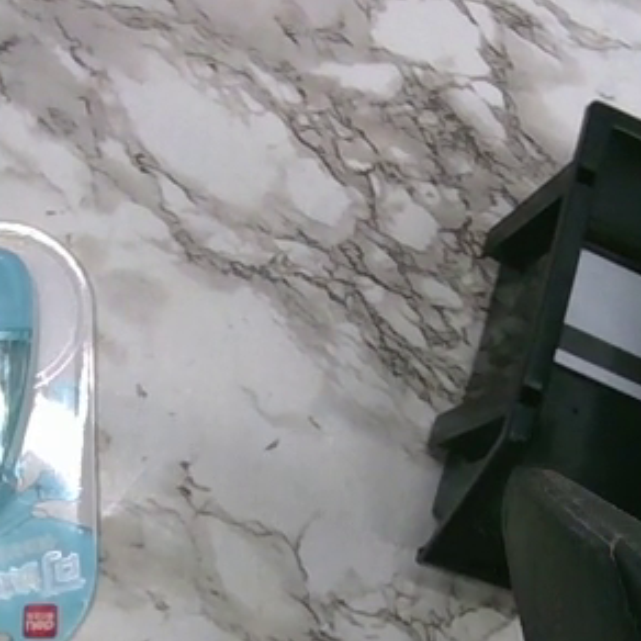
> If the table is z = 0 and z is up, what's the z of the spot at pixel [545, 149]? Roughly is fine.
About 0 mm
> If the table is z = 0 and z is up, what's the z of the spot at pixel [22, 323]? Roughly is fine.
About 17 mm
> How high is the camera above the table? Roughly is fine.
About 363 mm
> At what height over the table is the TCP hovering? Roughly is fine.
About 216 mm
